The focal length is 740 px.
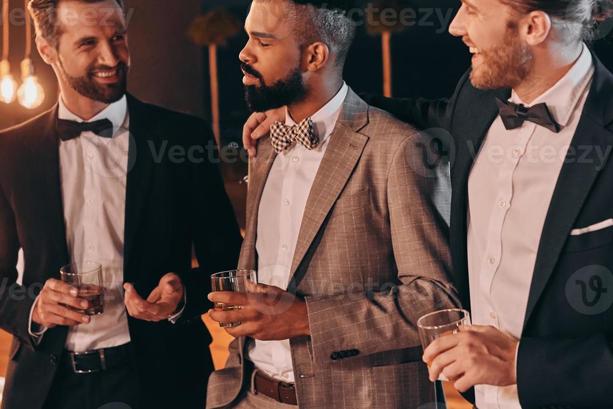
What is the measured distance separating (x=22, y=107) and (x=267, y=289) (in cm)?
586

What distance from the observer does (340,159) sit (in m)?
1.82

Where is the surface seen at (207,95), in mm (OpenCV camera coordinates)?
(-721, -796, 5397)

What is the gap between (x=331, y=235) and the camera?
1.81 meters

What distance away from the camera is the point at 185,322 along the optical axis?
2.14 meters

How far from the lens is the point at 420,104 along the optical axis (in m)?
2.05

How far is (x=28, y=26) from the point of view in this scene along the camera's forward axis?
289 centimetres

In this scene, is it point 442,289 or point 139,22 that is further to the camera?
point 139,22

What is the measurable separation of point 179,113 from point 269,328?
855 millimetres

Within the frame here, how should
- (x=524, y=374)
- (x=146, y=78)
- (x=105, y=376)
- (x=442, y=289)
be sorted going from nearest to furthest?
(x=524, y=374)
(x=442, y=289)
(x=105, y=376)
(x=146, y=78)

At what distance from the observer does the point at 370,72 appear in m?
4.40

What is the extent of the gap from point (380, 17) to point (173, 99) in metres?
1.59

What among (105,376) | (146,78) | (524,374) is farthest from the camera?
(146,78)

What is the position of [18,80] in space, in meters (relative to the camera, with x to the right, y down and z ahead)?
(-2.84, -1.23, 7.28)

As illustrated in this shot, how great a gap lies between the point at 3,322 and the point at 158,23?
371cm

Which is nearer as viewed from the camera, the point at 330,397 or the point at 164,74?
the point at 330,397

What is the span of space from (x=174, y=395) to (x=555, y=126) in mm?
1316

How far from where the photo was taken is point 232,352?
6.65 feet

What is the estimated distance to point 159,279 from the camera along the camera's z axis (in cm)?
218

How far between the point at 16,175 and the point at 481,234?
4.46 feet

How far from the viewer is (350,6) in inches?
78.1

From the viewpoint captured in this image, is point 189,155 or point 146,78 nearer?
point 189,155

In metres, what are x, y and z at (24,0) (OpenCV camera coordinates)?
(-2.53, -1.83, 6.60)
